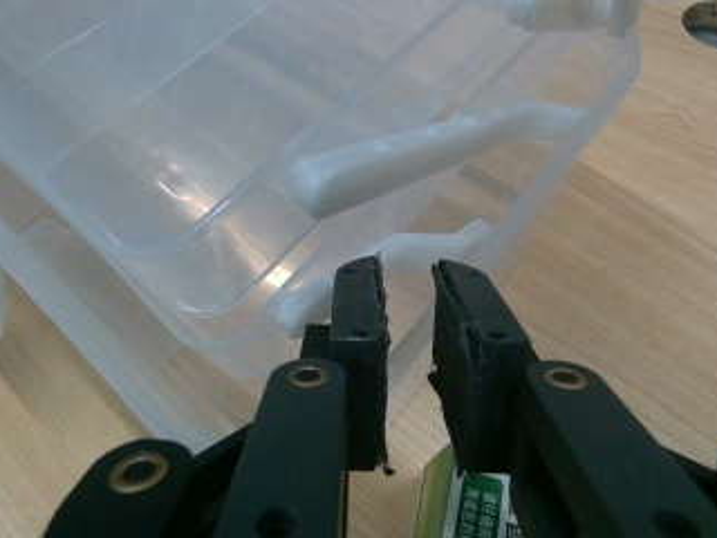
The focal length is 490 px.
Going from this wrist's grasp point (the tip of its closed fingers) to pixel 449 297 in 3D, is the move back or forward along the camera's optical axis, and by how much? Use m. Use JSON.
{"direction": "back", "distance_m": 0.021}

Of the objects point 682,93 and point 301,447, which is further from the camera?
point 682,93

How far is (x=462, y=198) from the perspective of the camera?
253 mm

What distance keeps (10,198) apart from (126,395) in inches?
5.71

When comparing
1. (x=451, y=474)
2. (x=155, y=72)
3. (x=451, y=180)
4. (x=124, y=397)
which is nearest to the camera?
(x=451, y=474)

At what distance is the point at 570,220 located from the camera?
24.3 cm

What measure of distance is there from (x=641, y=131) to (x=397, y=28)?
164mm

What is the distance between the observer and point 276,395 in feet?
0.222

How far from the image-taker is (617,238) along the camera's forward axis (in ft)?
0.775

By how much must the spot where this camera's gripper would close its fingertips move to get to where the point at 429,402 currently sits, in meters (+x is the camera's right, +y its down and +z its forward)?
(0.019, 0.049, 0.090)

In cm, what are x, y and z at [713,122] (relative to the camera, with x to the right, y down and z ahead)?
(20.0, -8.3, 26.9)

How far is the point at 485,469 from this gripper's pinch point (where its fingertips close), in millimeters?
41

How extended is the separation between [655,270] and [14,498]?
11.52 inches

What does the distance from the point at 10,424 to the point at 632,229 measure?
298 mm

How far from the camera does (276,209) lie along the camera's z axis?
25.6cm

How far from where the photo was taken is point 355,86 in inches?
11.64

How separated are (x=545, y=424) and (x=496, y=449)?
0.018 meters

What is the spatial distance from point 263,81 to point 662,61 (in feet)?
0.808

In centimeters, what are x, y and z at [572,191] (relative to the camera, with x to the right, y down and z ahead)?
(11.1, -4.0, 25.2)

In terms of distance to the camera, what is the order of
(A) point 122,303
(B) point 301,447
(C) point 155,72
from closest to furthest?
(B) point 301,447, (A) point 122,303, (C) point 155,72

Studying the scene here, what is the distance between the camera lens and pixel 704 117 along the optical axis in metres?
0.271

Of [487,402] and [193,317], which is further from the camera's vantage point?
[193,317]

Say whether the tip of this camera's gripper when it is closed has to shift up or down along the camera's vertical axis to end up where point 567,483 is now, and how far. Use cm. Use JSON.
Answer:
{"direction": "down", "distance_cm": 1.8}

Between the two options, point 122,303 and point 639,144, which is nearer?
point 122,303

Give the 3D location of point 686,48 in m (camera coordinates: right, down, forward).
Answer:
(0.206, -0.138, 0.300)

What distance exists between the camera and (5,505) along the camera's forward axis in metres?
0.192

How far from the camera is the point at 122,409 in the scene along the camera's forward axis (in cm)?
20.9
